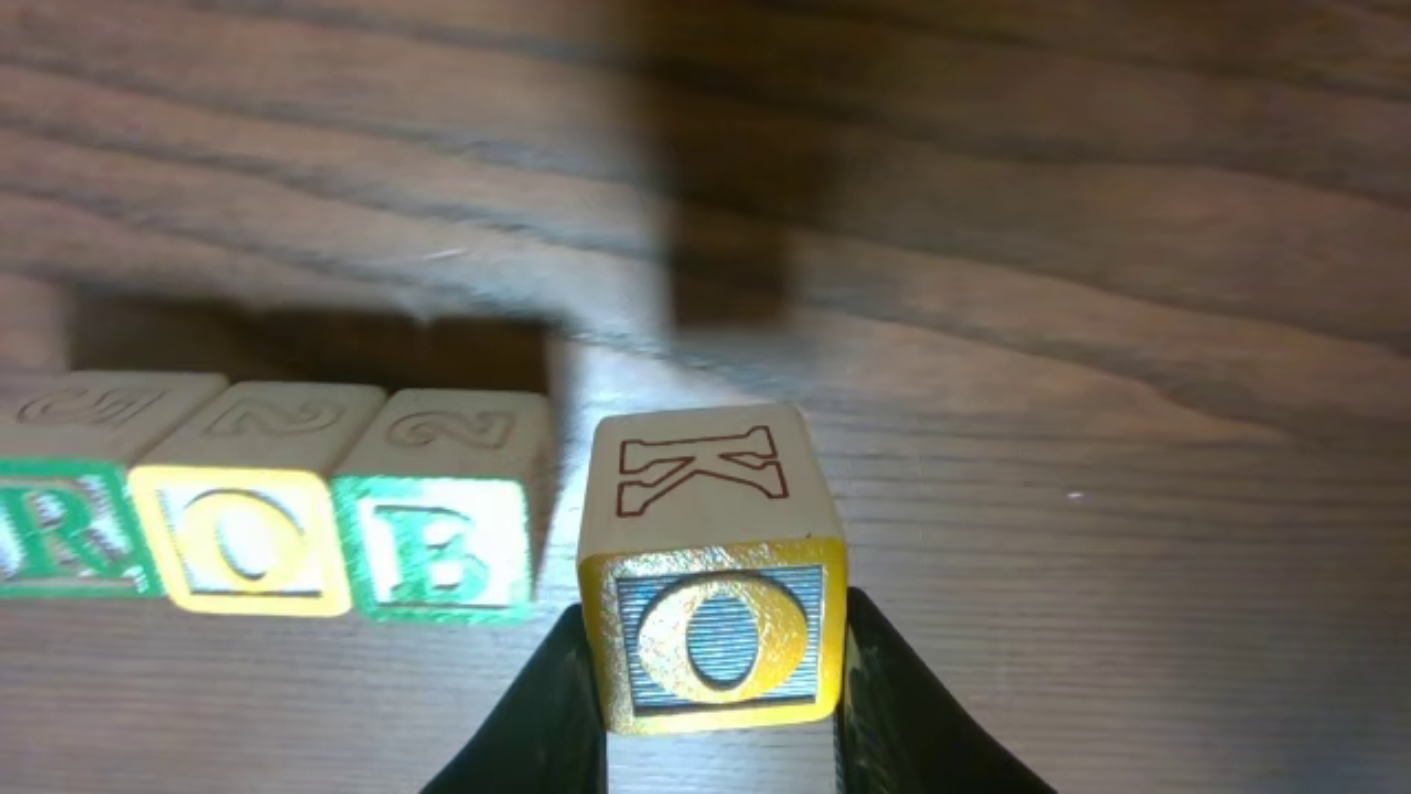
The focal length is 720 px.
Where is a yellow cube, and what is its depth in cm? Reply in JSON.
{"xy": [713, 548], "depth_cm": 8.2}
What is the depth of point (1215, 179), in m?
0.123
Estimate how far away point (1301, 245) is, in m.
0.129
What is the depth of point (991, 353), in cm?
13.7
